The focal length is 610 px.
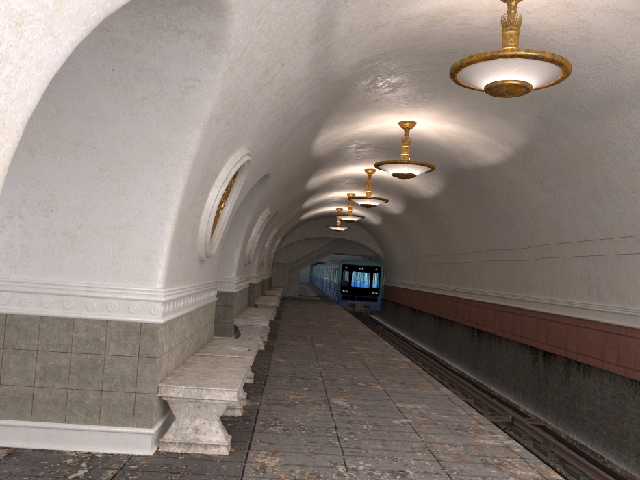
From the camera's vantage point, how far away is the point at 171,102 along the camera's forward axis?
4.14 meters

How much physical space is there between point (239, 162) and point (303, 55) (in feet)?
4.12

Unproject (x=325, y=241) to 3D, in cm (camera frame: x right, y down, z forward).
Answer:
(27, 7, 3017)

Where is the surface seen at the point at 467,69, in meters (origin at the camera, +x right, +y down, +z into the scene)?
(1.25, -1.44, 5.15)

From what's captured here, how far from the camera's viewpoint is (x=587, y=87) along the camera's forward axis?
22.3 feet

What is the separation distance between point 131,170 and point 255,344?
11.4ft

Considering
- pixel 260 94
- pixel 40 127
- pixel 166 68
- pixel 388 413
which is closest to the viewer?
pixel 166 68

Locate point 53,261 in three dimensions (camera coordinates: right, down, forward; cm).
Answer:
(-201, 16, 454)

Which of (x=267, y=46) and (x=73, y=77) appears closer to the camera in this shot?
(x=73, y=77)

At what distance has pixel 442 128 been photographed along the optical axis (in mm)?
10191

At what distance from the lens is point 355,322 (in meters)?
18.0

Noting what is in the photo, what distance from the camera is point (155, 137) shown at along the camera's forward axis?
4333mm

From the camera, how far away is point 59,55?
1.99m

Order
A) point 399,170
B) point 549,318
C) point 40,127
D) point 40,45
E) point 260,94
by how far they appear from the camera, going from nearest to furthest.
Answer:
point 40,45 → point 40,127 → point 260,94 → point 399,170 → point 549,318

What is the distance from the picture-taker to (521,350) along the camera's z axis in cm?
1227

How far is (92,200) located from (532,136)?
21.3 feet

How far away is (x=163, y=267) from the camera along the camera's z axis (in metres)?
4.58

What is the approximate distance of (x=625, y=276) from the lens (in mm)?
8378

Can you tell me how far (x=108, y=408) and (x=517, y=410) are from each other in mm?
9160

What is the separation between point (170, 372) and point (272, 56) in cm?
272

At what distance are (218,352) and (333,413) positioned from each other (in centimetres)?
136

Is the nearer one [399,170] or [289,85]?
[289,85]

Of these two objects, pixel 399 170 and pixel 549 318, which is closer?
pixel 399 170
